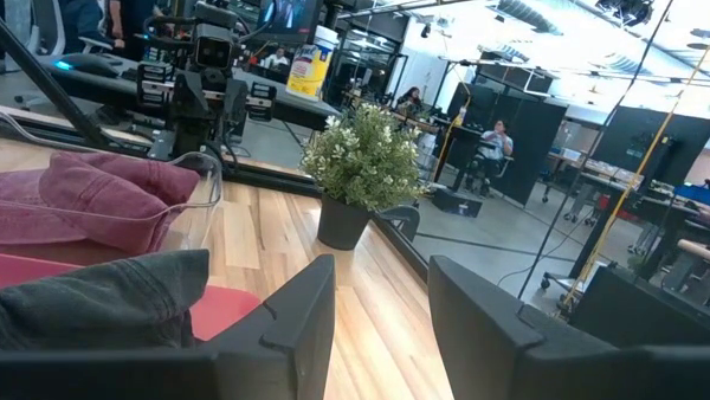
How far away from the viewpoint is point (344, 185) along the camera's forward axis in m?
0.53

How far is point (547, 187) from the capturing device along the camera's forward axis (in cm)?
454.7

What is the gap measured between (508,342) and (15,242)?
389mm

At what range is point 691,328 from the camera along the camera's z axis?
165.7 cm

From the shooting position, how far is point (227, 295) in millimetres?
290

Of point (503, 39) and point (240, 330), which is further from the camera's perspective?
point (503, 39)

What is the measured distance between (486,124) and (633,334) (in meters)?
3.31

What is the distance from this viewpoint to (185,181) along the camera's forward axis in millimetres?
436

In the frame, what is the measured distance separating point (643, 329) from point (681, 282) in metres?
0.75

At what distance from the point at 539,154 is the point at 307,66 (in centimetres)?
395.4

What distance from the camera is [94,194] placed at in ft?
1.04

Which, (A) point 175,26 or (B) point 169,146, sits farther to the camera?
(B) point 169,146

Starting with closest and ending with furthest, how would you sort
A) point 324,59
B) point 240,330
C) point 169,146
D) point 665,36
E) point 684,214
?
point 240,330, point 169,146, point 324,59, point 684,214, point 665,36

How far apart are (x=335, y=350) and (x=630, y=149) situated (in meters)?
2.99

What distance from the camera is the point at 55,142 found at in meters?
0.61

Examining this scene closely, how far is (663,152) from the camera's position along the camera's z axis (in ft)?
7.22

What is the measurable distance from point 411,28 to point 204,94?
5093mm

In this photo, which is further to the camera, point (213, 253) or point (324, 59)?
point (324, 59)

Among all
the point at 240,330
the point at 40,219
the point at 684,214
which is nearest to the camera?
the point at 240,330

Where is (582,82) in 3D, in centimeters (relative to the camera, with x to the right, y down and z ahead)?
(274.1, -141.6, 463.1)

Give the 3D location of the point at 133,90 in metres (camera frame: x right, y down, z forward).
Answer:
(-0.559, -0.275, 0.954)

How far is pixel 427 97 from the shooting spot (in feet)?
16.84

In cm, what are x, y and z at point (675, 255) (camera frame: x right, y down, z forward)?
(194.0, 33.4, 231.7)
